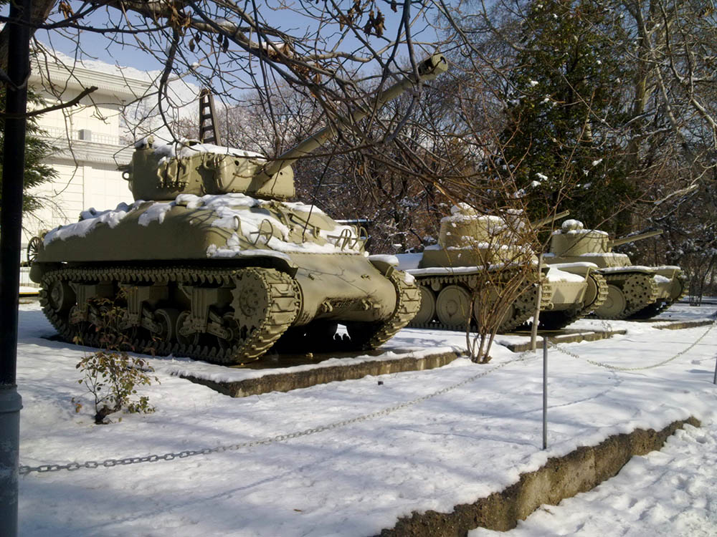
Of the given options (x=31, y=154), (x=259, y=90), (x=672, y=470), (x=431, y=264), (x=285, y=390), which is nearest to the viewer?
(x=259, y=90)

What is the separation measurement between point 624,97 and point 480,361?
18462mm

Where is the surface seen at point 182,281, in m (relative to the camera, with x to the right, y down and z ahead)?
(-2.07, 0.15, 8.61)

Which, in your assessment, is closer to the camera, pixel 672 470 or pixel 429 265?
pixel 672 470

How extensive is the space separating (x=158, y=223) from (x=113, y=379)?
3203mm

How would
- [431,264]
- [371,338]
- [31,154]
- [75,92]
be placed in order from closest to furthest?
[371,338] → [431,264] → [31,154] → [75,92]

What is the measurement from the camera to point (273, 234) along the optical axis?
839 centimetres

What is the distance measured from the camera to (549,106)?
69.7ft

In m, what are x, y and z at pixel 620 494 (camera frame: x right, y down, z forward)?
(1.73, 1.49, 4.83)

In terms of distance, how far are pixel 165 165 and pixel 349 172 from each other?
4.38 metres

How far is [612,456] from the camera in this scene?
5227 millimetres

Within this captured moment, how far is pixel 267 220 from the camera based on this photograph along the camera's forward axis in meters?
8.26

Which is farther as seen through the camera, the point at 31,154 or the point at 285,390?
the point at 31,154

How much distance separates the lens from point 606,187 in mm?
22188

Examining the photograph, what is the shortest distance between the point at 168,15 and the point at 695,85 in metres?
13.7

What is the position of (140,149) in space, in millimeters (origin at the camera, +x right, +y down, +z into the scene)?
(-2913, -1593, 9789)

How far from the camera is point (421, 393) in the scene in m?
6.97

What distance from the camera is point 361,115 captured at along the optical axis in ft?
20.1

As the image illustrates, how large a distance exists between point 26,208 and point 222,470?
62.7ft

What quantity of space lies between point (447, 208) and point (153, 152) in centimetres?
525

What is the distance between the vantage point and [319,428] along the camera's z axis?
4.57 m

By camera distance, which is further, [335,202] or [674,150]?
[335,202]

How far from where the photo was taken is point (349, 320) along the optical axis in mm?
9414
